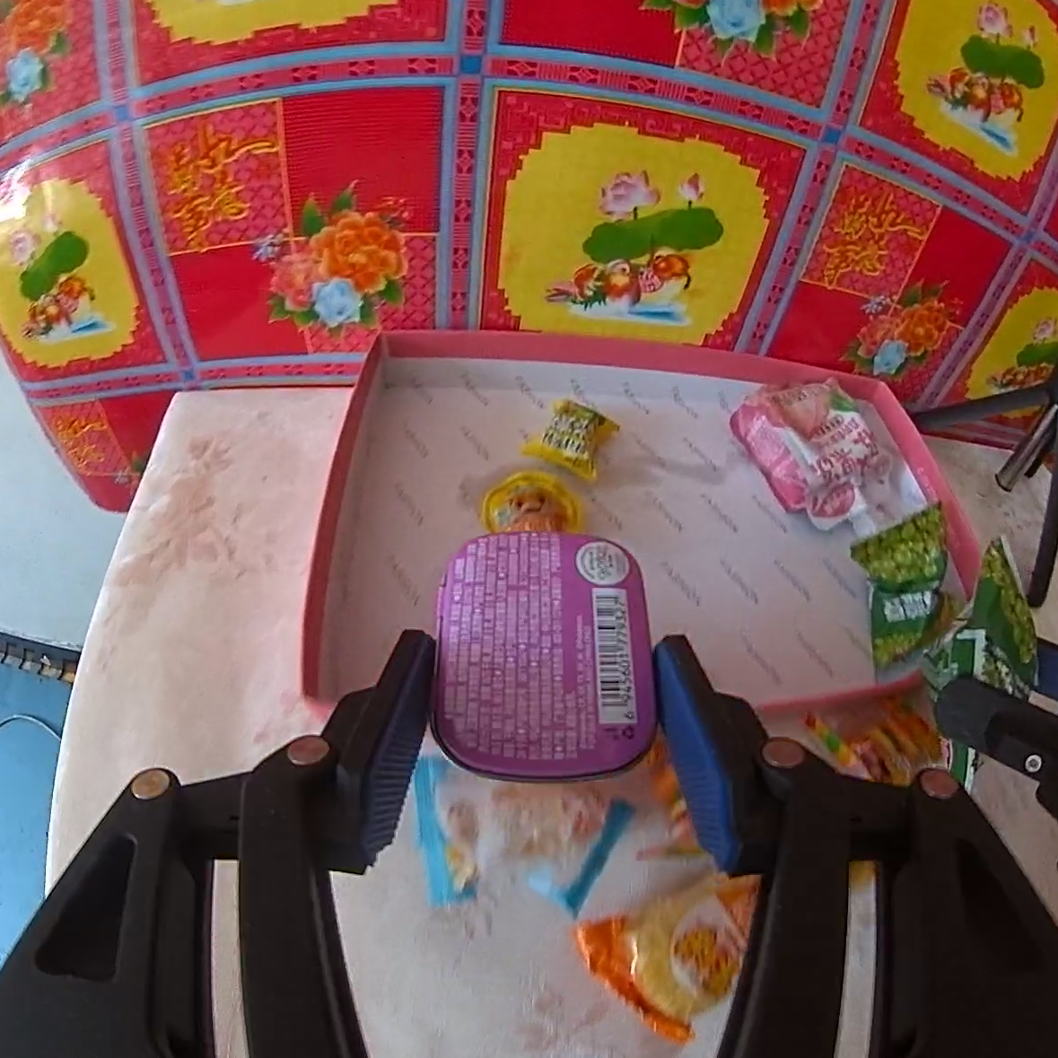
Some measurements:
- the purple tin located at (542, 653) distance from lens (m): 0.109
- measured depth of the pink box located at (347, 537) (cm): 19.5
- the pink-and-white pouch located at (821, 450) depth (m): 0.227
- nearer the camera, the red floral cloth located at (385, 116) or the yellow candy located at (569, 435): red floral cloth
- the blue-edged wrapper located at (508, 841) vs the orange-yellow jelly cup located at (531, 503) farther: orange-yellow jelly cup
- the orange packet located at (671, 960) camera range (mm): 108
